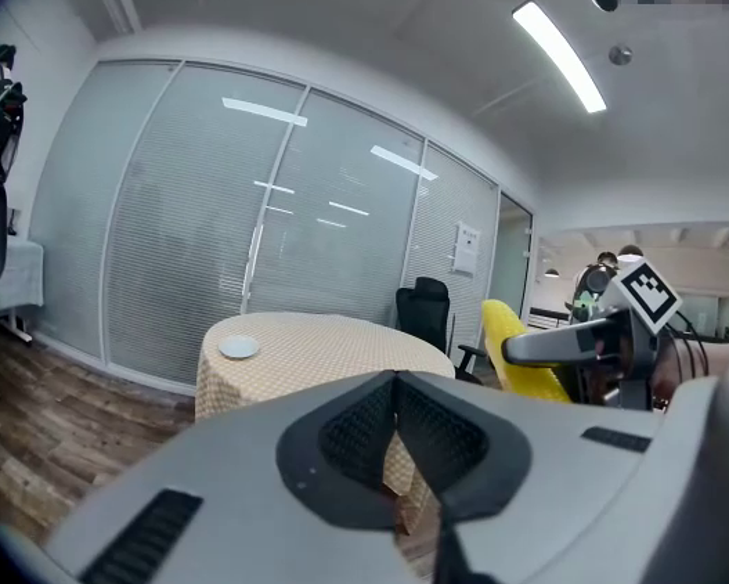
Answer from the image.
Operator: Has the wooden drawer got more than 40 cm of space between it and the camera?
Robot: No wooden drawer in view.
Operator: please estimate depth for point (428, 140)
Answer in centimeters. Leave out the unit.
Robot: 152
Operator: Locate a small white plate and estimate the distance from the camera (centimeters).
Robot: (238, 349), 58 cm
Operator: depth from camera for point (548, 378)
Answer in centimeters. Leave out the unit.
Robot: 12
